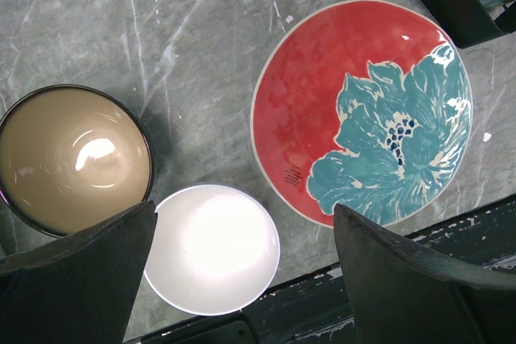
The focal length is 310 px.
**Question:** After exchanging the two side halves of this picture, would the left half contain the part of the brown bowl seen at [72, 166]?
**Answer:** no

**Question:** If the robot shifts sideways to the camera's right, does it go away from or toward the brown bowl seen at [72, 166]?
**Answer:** away from

